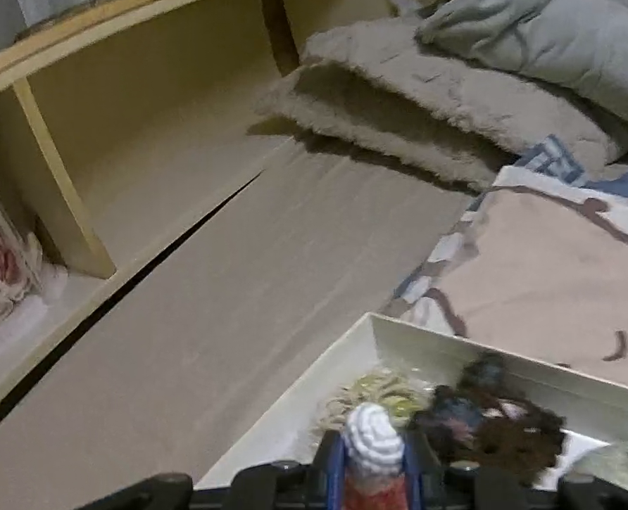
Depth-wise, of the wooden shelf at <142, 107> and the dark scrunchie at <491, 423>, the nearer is the dark scrunchie.
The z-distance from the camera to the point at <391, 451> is 11.9 cm.
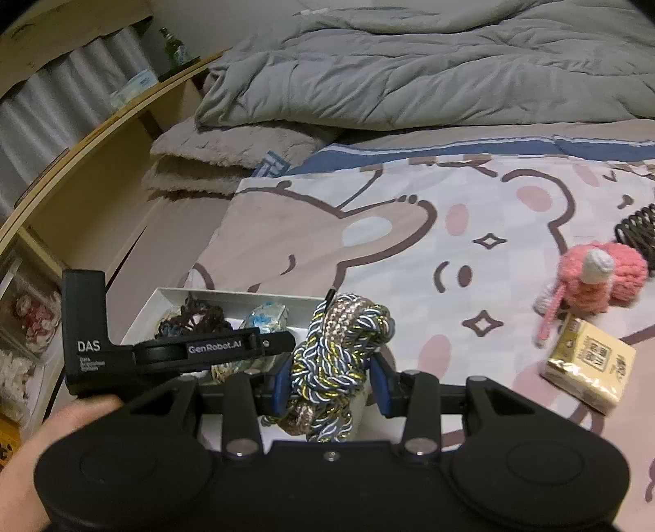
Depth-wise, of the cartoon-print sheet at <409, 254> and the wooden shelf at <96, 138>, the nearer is the cartoon-print sheet.
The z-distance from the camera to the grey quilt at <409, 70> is 48.0 cm.
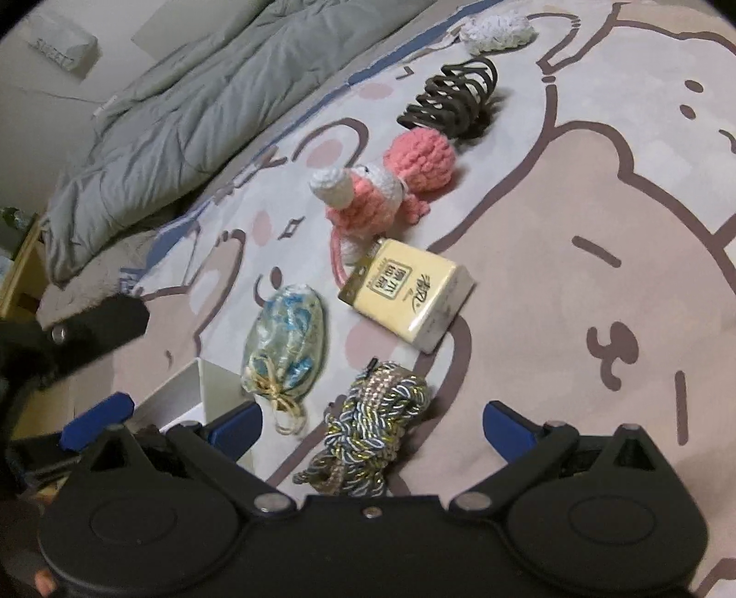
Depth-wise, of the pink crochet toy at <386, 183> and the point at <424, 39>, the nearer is the pink crochet toy at <386, 183>.
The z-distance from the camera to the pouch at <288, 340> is 23.0 cm.
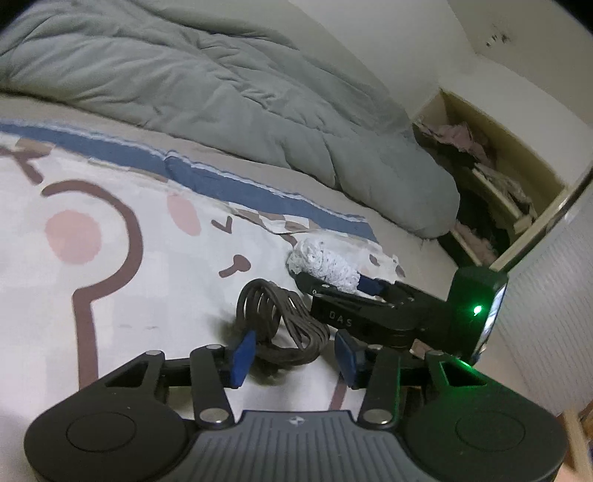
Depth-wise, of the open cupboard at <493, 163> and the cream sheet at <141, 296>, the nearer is the cream sheet.
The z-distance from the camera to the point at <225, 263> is 23.3 cm.
